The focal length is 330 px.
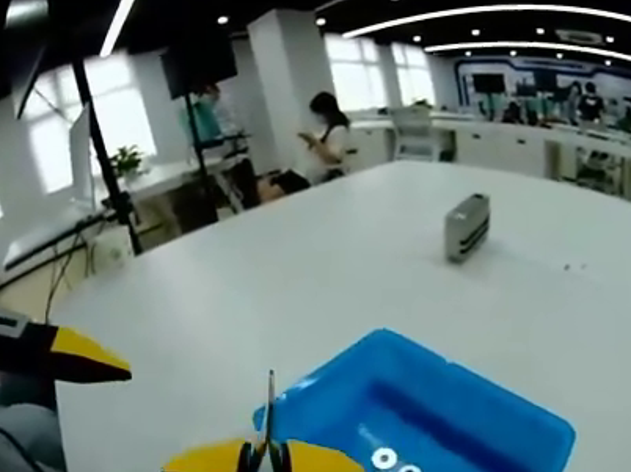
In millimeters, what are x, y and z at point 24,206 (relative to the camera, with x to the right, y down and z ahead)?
(-3454, -515, 2870)

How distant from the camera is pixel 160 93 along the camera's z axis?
12.590 ft

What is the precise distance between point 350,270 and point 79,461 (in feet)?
1.27

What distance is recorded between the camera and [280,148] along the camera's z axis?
4.35 m

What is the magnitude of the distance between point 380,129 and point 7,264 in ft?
10.11

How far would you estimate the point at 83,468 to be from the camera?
17.2 centimetres

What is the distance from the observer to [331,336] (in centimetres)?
32.2

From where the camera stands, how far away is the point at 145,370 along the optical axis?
292 mm

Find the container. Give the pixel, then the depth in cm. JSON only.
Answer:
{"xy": [507, 421], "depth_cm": 15.8}

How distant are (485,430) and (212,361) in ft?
0.84

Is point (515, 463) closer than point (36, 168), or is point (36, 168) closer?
point (515, 463)

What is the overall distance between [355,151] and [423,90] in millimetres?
4108

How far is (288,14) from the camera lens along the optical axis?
11.517 feet

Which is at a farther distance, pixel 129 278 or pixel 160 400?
pixel 129 278

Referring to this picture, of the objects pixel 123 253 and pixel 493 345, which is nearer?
pixel 493 345

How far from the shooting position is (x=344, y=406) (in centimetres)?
22.2

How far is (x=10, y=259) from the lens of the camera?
18.69 inches

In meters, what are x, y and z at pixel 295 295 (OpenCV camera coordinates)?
(-0.024, 0.073, 0.402)
